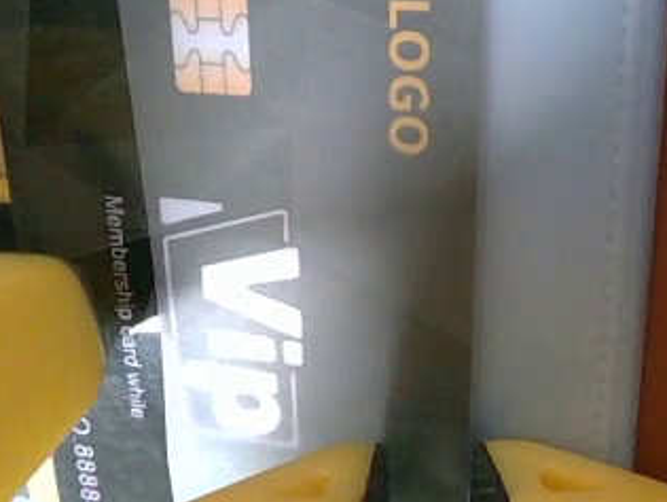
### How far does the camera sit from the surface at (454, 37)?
Approx. 2.9in

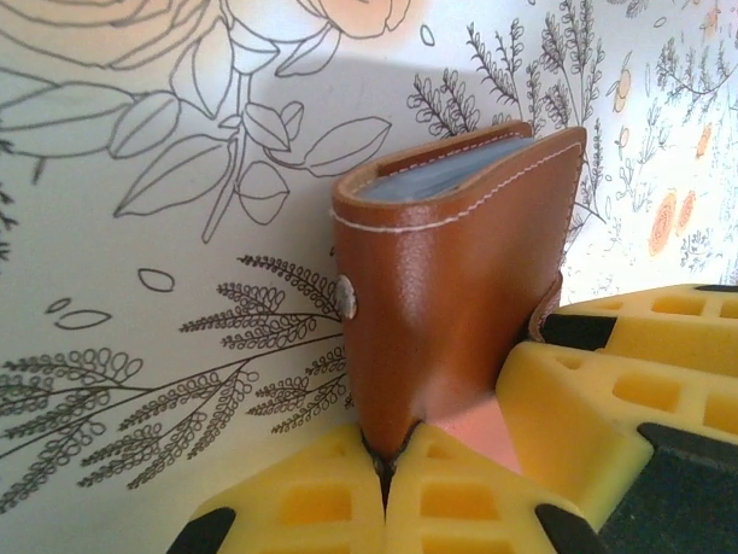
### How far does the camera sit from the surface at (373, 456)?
Approx. 3.1in

